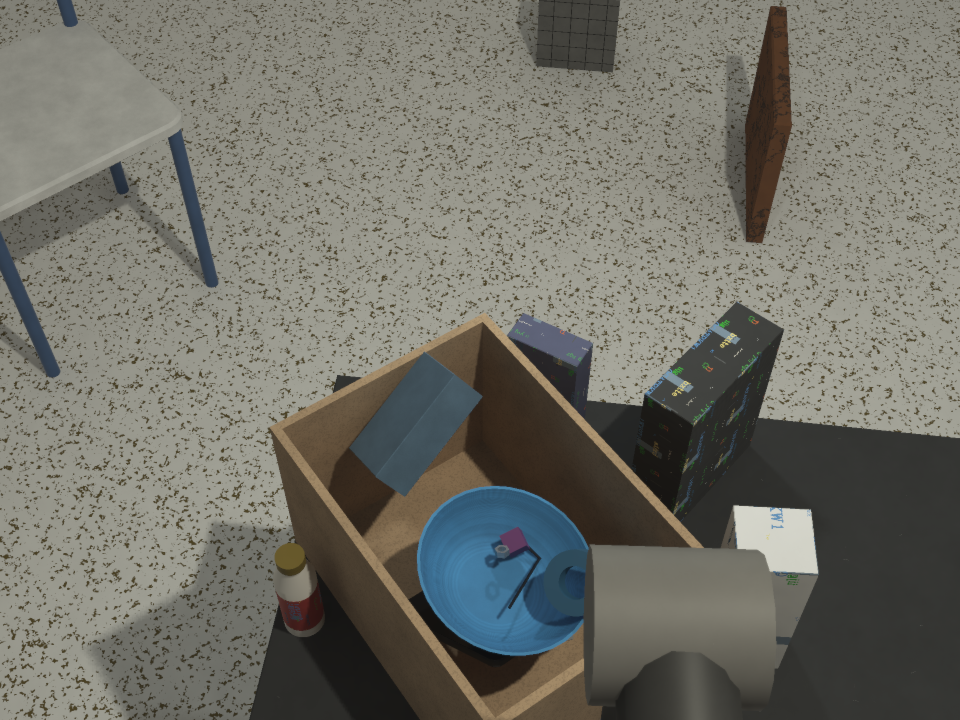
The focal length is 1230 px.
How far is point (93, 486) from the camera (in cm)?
233.7
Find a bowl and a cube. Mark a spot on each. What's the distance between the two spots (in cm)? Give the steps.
Bowl: at (492, 581), depth ≈ 123.2 cm
Cube: at (515, 541), depth ≈ 122.7 cm
Offset across the image ≈ 4.7 cm
Depth offset = 123.2 − 122.7 = 0.5 cm
Total distance = √(offset across the image² + depth offset²) = √(4.7² + 0.5²) = 4.7 cm
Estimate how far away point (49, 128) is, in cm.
228.4
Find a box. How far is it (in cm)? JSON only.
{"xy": [705, 409], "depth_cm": 123.4}
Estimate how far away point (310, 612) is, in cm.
127.8
